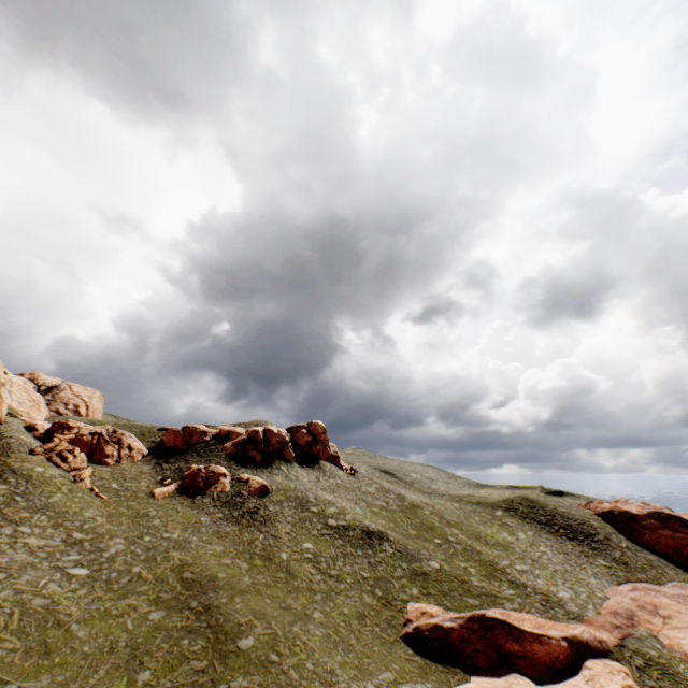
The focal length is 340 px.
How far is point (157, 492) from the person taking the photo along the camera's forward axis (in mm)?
43062

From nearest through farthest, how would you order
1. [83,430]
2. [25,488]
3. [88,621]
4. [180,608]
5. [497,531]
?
[88,621] → [180,608] → [25,488] → [83,430] → [497,531]

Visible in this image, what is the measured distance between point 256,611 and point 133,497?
2320 cm

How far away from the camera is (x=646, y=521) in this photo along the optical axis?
187ft

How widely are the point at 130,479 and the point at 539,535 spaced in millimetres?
59204

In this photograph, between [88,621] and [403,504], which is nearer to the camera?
[88,621]

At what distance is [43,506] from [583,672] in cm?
4889

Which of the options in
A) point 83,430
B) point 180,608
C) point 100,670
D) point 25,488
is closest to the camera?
point 100,670

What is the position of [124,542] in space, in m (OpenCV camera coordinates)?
(-20.91, 18.86, 32.72)

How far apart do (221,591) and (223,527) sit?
419 inches

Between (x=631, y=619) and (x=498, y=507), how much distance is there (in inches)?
1067

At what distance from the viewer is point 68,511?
33938 millimetres

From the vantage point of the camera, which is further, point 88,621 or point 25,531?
point 25,531

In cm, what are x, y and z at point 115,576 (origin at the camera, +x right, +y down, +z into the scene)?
(-1873, 1908, 2820)

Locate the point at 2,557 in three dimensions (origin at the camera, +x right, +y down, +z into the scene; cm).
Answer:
(-2580, 1613, 2600)

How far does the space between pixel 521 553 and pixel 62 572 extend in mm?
51068

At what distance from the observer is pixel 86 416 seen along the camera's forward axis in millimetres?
74562

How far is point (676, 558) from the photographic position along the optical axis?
174 feet

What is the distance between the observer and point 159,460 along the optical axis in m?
53.1

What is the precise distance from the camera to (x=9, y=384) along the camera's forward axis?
6431 centimetres

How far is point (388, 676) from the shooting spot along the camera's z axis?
2423 centimetres

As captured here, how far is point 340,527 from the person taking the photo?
42875mm
